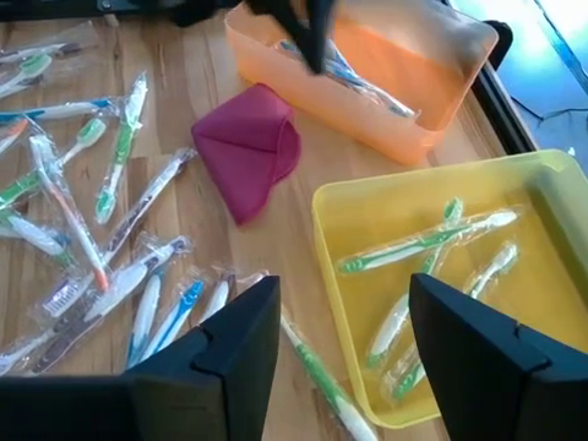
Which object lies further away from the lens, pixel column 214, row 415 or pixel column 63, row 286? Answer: pixel column 63, row 286
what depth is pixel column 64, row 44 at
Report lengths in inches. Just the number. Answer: 18
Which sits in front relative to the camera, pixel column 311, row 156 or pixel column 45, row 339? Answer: pixel column 45, row 339
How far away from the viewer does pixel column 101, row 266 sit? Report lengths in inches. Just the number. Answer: 13
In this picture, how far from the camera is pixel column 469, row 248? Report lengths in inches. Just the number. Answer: 15
